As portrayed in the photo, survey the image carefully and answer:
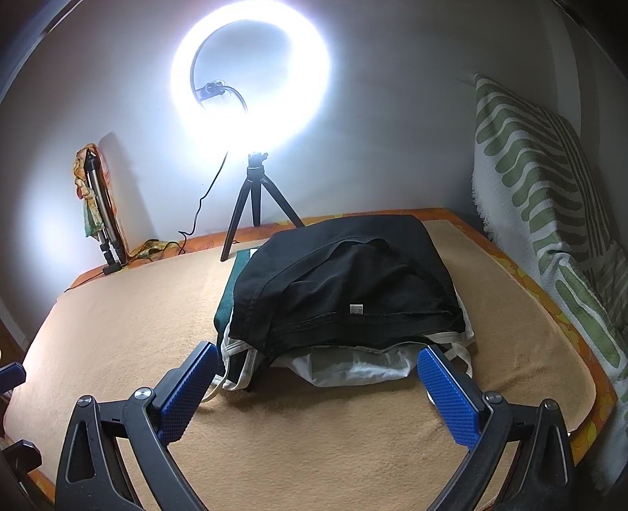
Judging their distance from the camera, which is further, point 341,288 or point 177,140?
point 177,140

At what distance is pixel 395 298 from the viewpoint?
23.6 cm

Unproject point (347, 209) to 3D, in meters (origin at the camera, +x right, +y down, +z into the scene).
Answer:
(0.083, -0.152, 0.592)

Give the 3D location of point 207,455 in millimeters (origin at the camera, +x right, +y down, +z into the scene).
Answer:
(-108, 188, 174)

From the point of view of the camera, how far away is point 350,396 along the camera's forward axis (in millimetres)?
216

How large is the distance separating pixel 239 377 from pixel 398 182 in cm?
56.1

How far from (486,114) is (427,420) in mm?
648

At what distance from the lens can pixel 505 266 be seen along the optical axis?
1.202ft

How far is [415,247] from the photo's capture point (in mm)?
284

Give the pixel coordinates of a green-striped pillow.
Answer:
(542, 189)

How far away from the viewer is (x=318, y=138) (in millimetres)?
478

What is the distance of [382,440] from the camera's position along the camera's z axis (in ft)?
0.574

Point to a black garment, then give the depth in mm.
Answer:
(345,275), 246 mm

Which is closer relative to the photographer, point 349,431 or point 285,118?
point 349,431

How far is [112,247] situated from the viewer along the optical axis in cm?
48.2

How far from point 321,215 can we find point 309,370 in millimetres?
440

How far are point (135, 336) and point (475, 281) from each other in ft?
1.865

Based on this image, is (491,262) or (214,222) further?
(214,222)

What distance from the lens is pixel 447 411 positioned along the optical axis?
7.2cm
